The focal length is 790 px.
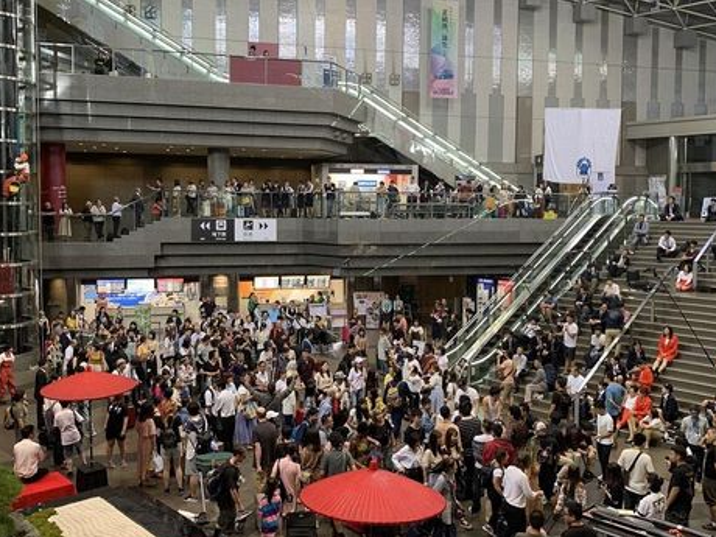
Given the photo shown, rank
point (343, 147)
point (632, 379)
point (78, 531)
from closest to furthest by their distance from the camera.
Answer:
point (78, 531) < point (632, 379) < point (343, 147)

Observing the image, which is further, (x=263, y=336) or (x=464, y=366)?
(x=263, y=336)

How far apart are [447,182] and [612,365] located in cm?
1340

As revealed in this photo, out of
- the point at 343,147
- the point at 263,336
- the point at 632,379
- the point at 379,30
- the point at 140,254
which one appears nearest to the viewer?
the point at 632,379

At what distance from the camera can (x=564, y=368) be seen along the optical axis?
16.3 metres

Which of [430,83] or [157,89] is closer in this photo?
[157,89]

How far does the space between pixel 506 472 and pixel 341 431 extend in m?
2.41

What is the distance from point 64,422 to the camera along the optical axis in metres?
11.3

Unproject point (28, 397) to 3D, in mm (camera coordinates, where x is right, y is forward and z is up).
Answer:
(-7244, 17195, -2841)

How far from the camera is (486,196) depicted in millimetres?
25064

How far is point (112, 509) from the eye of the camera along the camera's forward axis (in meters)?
9.68

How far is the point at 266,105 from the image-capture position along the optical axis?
81.5 feet

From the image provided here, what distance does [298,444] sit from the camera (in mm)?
10901

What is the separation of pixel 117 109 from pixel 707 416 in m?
18.7

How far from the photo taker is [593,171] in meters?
29.5

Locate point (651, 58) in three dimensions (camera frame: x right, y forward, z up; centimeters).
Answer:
(1360, 3675, 975)

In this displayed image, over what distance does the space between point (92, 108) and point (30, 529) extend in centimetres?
1713

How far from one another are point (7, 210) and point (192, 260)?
600 cm

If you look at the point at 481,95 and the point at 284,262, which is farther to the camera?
the point at 481,95

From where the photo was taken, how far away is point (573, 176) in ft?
97.5

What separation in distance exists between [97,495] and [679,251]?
50.7 feet

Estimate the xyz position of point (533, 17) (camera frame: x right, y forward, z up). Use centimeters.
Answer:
(772, 3477, 1105)

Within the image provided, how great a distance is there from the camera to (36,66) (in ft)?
70.3
